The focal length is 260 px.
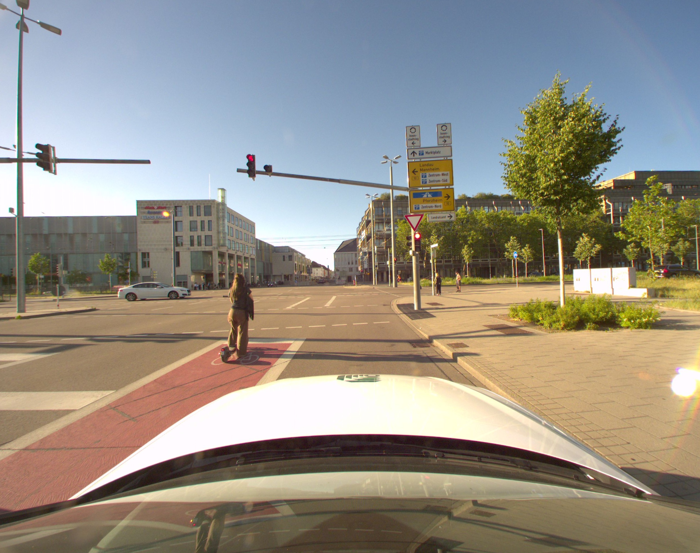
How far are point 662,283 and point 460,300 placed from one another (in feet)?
45.6

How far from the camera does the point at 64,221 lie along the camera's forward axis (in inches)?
2329

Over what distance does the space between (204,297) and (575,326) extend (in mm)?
24090

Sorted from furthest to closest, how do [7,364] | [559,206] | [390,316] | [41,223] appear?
[41,223]
[390,316]
[559,206]
[7,364]

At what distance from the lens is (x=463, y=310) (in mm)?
10173

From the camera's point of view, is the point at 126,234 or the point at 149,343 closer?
the point at 149,343

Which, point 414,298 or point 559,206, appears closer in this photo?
point 559,206

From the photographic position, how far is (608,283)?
46.6 ft

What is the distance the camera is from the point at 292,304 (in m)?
14.6

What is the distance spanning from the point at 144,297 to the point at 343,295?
1570 cm

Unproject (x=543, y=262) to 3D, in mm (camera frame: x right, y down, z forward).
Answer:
(45919, -2930, 63890)

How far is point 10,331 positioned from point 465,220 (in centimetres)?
6051

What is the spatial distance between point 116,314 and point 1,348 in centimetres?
643

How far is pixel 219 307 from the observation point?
45.6ft

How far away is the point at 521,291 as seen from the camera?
695 inches

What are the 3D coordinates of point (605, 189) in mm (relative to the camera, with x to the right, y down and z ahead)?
(6573, -2206, 6865)

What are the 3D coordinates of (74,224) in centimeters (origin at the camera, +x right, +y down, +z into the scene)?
(-6349, -1127, 5923)

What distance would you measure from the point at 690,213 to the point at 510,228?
1659 inches

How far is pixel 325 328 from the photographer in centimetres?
771

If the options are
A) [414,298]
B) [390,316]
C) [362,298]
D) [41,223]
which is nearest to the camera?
[390,316]

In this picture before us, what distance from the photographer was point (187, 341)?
20.8 feet

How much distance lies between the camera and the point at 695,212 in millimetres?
61824

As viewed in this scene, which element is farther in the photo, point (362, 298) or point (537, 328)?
point (362, 298)
